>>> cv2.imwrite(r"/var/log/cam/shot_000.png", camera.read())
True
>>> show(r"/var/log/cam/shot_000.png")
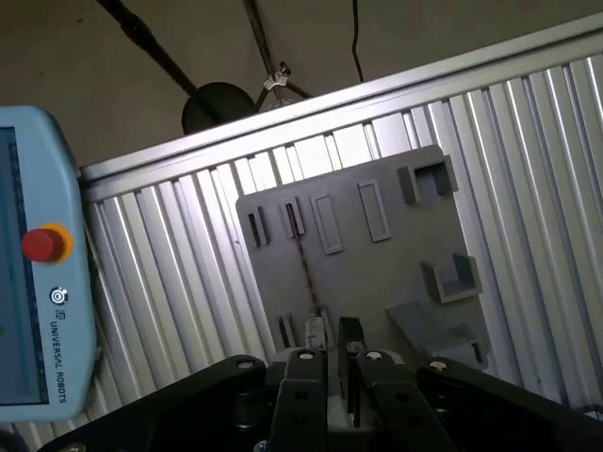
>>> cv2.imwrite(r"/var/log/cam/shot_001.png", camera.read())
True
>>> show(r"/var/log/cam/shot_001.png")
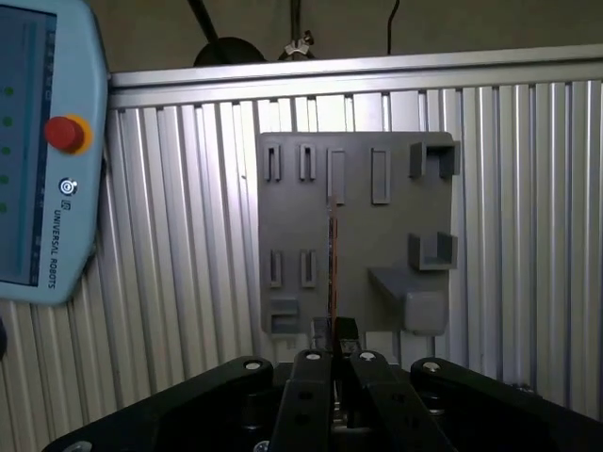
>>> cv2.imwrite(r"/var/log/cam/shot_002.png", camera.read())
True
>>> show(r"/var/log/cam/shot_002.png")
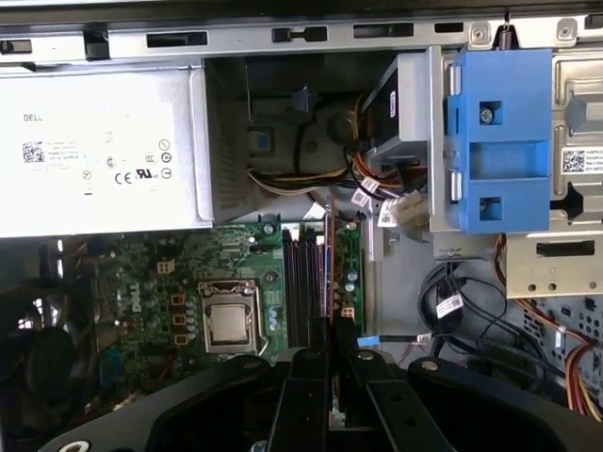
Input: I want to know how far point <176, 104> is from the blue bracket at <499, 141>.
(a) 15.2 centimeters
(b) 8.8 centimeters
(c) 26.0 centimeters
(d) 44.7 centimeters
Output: a
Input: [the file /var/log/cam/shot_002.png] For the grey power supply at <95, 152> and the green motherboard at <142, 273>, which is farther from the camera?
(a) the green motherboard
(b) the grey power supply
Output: a
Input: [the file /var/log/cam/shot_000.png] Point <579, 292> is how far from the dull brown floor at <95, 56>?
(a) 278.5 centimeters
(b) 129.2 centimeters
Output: b
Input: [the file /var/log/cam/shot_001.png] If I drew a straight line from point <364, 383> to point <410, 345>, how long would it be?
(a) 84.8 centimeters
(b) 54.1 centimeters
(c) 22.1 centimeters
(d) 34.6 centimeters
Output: d
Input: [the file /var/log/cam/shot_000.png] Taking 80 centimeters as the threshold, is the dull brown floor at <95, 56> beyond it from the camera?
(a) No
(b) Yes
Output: b
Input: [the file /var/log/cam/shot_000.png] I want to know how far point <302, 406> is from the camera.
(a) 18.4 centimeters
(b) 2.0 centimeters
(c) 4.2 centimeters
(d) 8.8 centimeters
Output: d
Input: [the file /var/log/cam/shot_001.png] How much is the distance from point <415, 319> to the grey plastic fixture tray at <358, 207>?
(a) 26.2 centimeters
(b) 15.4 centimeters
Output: b
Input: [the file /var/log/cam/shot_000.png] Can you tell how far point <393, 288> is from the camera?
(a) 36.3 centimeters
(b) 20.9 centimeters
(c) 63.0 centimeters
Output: a
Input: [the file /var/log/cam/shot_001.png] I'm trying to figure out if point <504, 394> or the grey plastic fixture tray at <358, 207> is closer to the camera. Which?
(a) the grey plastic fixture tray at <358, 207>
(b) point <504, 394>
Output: b
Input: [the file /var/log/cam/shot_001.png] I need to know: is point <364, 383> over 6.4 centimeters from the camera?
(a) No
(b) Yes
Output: b
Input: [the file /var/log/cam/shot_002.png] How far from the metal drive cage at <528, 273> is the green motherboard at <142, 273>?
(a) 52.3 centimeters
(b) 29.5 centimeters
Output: b
